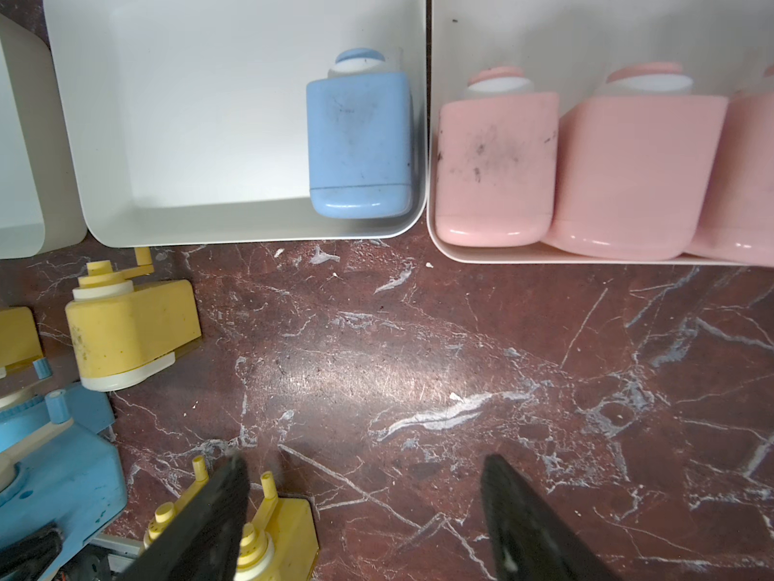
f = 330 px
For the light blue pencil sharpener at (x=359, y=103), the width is 0.052 m.
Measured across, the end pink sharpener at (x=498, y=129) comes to 0.052 m.
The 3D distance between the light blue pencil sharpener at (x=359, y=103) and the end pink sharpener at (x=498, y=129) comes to 0.066 m.
